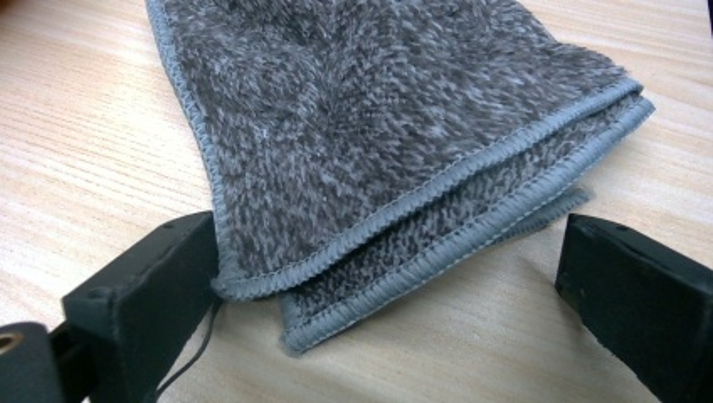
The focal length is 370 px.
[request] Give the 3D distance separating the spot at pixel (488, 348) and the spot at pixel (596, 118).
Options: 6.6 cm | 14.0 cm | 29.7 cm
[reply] 6.6 cm
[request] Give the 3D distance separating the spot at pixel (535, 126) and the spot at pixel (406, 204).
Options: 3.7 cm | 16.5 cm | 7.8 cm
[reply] 3.7 cm
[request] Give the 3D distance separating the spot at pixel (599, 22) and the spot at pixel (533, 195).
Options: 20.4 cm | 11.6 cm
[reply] 11.6 cm
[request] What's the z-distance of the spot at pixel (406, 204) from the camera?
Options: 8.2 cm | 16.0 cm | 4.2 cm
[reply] 8.2 cm
